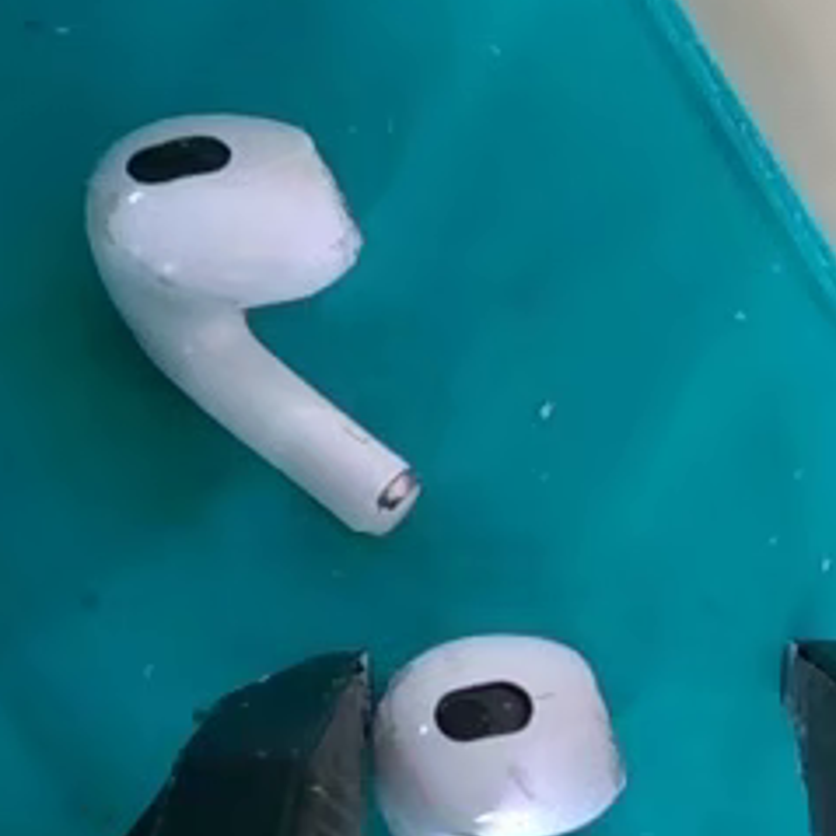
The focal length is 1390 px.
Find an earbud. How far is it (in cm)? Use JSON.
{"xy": [215, 211], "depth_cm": 9.8}
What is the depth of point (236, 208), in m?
0.099
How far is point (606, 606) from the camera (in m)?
0.116
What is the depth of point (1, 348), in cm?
11.0
